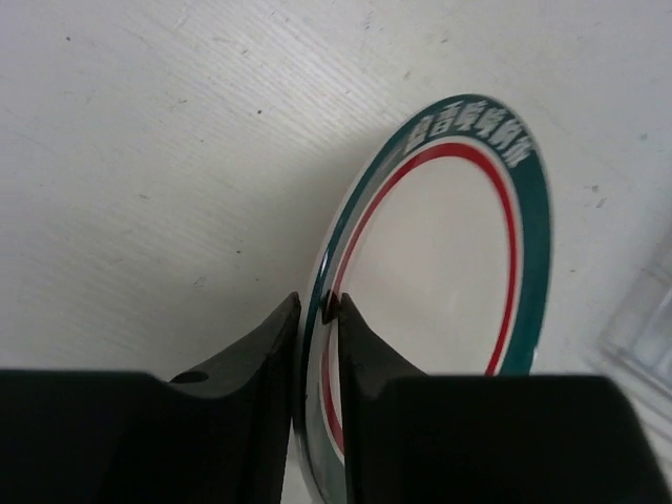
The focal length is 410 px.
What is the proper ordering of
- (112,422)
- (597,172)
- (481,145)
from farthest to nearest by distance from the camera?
(597,172), (481,145), (112,422)

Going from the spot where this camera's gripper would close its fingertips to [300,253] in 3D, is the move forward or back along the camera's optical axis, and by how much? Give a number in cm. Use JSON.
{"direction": "forward", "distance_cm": 6.6}

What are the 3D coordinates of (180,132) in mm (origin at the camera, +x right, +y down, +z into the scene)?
(-73, -59, 192)

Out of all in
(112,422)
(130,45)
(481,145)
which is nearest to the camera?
(112,422)

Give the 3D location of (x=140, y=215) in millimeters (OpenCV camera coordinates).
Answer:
(-94, -20, 195)

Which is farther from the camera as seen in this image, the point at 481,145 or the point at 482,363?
the point at 482,363

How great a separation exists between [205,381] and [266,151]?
151 millimetres

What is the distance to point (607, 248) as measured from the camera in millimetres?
261

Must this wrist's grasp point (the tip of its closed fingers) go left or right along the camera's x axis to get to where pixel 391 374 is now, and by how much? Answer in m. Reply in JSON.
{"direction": "right", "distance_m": 0.017}

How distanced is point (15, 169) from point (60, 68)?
0.159 ft

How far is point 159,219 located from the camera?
19.7cm

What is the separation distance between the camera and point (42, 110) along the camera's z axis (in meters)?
0.178

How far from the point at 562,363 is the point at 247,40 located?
0.884 feet

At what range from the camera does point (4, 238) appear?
7.24 inches

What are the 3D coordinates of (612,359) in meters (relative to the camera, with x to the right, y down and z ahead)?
(0.191, 0.070, 0.280)

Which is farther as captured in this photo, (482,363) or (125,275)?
(482,363)

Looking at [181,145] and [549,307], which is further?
[549,307]

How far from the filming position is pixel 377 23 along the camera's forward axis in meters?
0.204

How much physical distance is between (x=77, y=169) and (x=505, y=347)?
251mm

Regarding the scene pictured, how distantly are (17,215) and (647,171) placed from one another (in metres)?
0.350

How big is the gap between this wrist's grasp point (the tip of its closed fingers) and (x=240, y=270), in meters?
0.075

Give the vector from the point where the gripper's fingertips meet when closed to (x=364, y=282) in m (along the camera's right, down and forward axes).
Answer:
(0.021, -0.003, 0.069)

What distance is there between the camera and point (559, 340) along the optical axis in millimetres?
266

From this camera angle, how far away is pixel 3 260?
18.5 cm

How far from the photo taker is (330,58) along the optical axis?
0.202 m

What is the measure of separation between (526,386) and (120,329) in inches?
8.28

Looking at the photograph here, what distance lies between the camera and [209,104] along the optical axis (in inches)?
7.60
